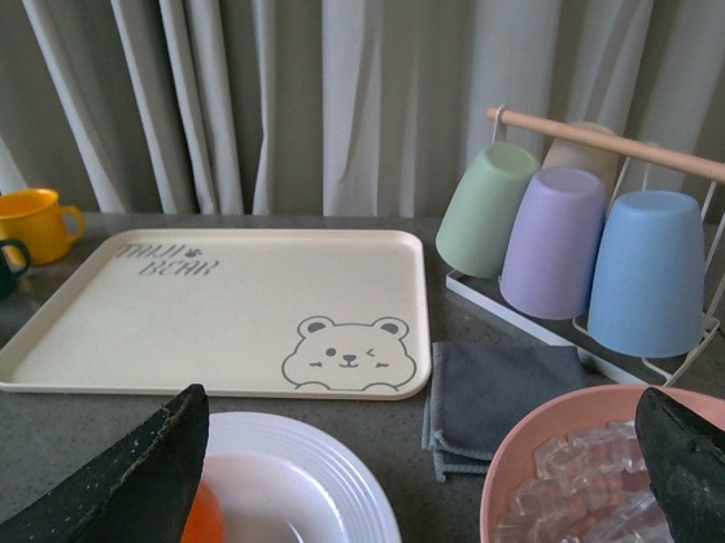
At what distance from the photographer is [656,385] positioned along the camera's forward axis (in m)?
0.405

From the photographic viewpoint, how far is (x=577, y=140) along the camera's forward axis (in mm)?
433

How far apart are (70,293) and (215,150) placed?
0.238 meters

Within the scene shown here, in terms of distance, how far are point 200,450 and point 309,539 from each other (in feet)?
0.796

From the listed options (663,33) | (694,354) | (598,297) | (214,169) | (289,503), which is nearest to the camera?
(289,503)

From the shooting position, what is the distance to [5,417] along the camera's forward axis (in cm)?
40.8

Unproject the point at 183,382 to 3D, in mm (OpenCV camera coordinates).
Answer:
(-150, 94, 435)

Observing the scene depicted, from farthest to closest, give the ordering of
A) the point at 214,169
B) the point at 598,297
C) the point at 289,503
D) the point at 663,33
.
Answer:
the point at 214,169, the point at 663,33, the point at 598,297, the point at 289,503

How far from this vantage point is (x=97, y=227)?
0.689 m

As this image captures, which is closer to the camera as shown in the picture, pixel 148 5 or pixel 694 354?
pixel 694 354

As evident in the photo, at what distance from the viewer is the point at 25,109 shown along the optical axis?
67.3cm

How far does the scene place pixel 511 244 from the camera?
41.7 centimetres

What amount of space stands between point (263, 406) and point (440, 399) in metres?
0.139

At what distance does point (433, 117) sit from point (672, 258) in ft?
1.189

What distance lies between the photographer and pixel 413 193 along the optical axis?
0.665 meters

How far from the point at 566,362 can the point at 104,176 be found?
60.9cm

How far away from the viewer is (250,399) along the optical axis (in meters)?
0.416

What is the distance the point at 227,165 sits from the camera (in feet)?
2.177

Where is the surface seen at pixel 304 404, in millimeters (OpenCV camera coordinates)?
(-46, 107, 411)

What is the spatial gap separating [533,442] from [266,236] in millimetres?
444

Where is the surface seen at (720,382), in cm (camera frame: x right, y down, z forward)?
(29.9, 9.3, 41.5)

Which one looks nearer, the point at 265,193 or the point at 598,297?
the point at 598,297

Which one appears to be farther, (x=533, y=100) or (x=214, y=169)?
(x=214, y=169)
